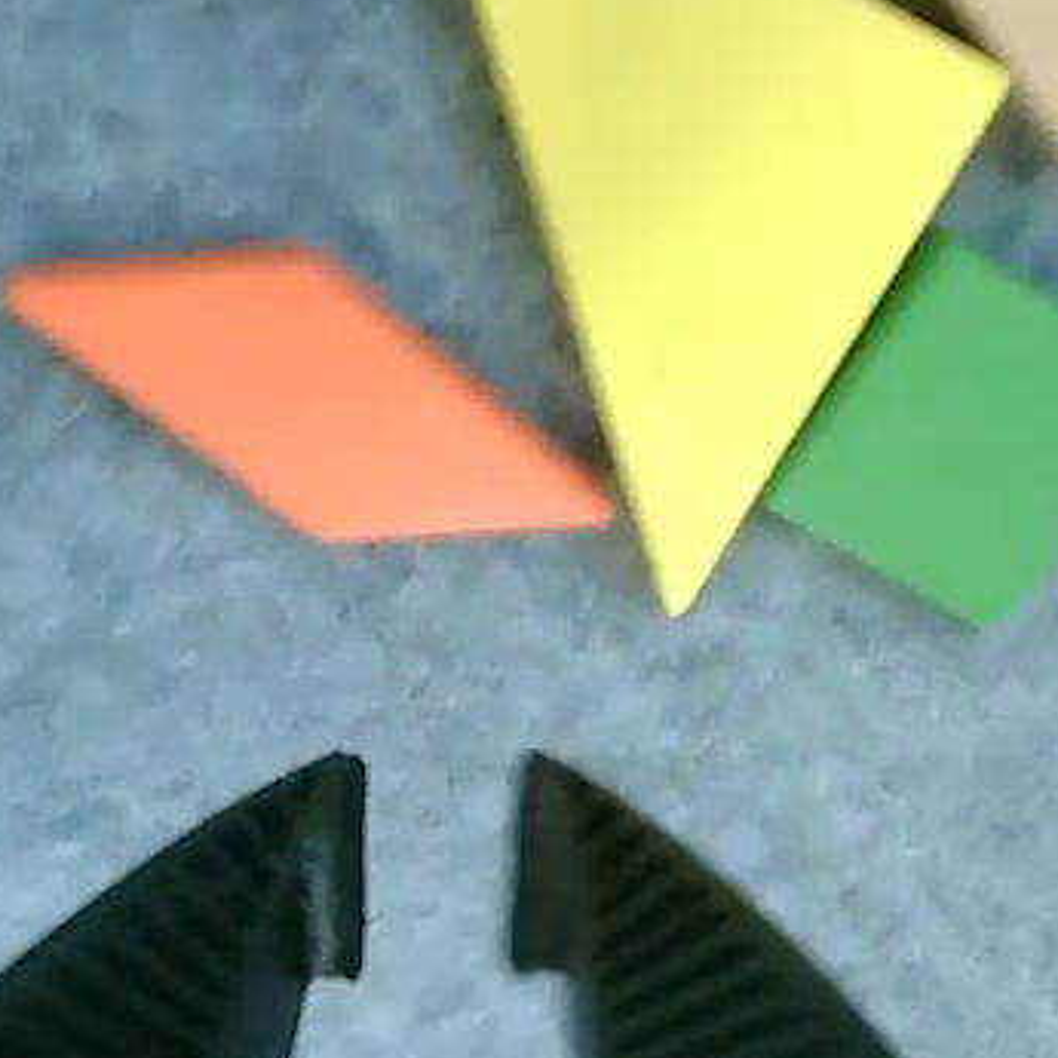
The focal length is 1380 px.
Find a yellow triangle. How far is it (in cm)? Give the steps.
Position in the image: (743, 133)
Edge pixels: (541, 211), (998, 69)
Apparent size = sqrt((998 - 541)^2 + (211 - 69)^2) = 479 px
Real size: about 4.8 cm
Distance from the camera = focal length * real size / apparent size = 1380 * 4.8 / 479 = 13.8 cm
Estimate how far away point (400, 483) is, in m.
0.162
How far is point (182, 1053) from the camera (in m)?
0.089
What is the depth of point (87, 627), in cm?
17.9
